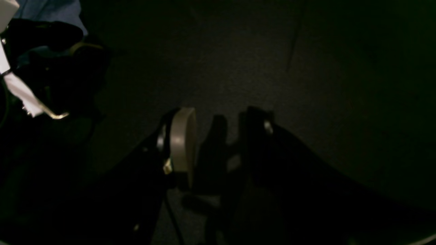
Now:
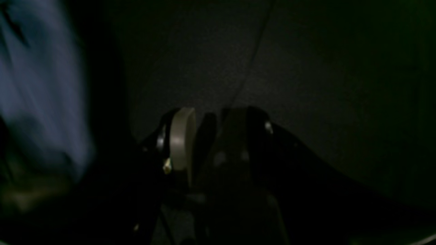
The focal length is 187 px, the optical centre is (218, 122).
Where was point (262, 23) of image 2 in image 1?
[292, 30]
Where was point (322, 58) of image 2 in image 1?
[361, 59]
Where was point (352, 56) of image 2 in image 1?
[396, 54]
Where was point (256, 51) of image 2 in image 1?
[289, 59]
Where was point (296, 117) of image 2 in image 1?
[340, 124]
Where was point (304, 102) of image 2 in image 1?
[347, 108]
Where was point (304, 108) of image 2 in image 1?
[348, 114]
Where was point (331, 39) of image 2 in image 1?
[369, 38]
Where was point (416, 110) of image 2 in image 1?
out of view
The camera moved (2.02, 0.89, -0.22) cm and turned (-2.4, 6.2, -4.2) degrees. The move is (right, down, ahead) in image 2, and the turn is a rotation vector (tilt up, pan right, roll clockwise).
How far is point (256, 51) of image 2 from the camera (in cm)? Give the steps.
Match in image 1: (289, 59)
Lens distortion: small
Without the rotation = (289, 59) rotated by (2.4, -6.2, 4.2) degrees = (272, 57)
Parallax in x = 272 - 256 = 16 px
Pixels from centre = 272 - 218 = 54 px
Depth = (focal length · move right - pixels from centre · move ahead) / parallax = (187 · 2.02 - 54 · (-0.22)) / 16 = (377.74 - (-11.88)) / 16 = 389.62 / 16 = 24.4 cm
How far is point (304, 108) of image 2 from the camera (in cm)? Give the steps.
Match in image 1: (348, 114)
Lens distortion: small
Without the rotation = (348, 114) rotated by (2.4, -6.2, 4.2) degrees = (321, 115)
Parallax in x = 321 - 304 = 17 px
Pixels from centre = 321 - 218 = 103 px
Depth = (focal length · move right - pixels from centre · move ahead) / parallax = (187 · 2.02 - 103 · (-0.22)) / 17 = (377.74 - (-22.66)) / 17 = 400.4 / 17 = 23.6 cm
